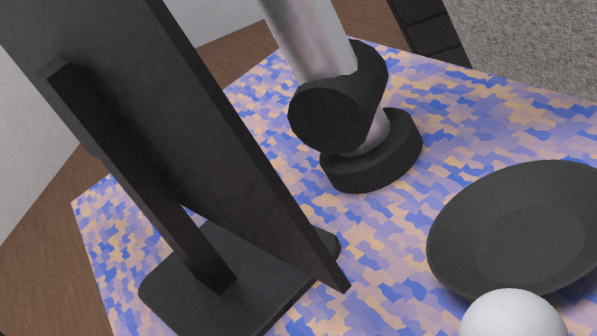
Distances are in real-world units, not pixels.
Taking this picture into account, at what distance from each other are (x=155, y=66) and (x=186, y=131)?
6.2 cm

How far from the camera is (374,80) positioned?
2.244ft

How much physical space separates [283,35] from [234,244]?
9.32 inches

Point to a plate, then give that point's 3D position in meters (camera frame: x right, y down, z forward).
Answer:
(527, 228), at (0.182, 0.048, 0.557)

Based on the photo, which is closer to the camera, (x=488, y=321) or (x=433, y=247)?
(x=488, y=321)

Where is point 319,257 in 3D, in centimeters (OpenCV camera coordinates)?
(1.3, 5.5, 42.3)

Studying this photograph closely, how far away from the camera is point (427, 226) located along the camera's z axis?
0.625m

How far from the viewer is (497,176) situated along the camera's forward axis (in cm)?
59.4

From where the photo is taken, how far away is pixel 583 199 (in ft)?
1.782

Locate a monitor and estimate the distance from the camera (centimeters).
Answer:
(147, 126), 52.3 centimeters

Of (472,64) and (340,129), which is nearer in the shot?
(340,129)

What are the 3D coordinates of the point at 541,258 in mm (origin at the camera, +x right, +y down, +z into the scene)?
(182, 68, 526)

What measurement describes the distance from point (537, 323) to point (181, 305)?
390mm

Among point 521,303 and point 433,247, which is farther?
point 433,247

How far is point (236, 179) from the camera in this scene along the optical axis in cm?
43.8

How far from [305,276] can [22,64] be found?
1.389ft

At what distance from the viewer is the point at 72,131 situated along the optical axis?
860mm

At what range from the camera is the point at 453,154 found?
69.0cm

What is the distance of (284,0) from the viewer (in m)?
0.614
